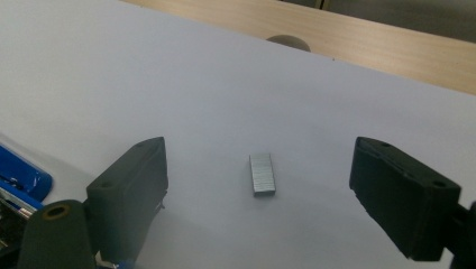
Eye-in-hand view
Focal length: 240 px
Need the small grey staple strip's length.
Looks like 2.5 cm.
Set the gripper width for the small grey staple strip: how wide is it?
It measures about 1.1 cm.
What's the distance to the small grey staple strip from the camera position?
Its depth is about 14.9 cm.
